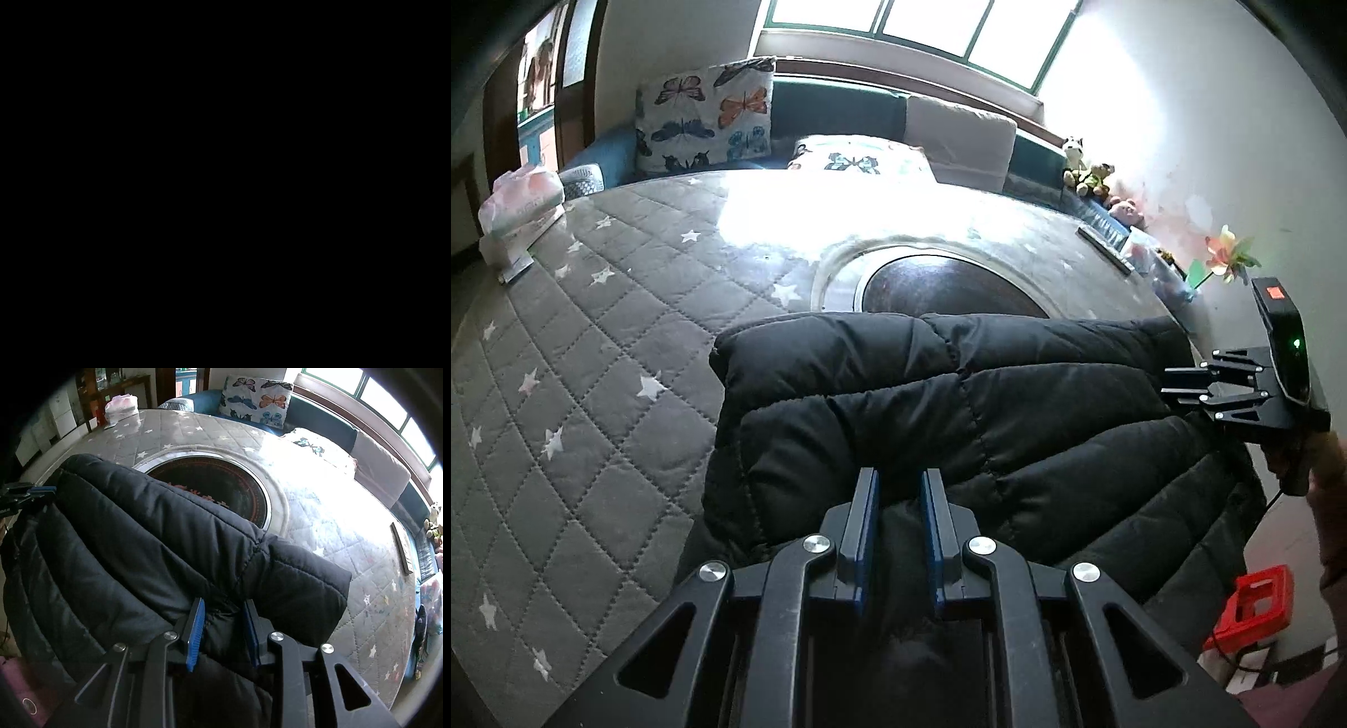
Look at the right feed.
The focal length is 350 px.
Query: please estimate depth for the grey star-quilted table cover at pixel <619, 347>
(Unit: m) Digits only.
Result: 0.216
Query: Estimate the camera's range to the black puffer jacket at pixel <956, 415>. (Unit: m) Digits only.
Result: 0.154
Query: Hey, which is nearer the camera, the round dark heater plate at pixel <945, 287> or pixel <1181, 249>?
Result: round dark heater plate at pixel <945, 287>
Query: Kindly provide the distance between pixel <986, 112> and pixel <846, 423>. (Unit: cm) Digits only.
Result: 209.1
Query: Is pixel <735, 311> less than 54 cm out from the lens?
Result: yes
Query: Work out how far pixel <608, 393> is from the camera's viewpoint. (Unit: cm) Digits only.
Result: 19.2
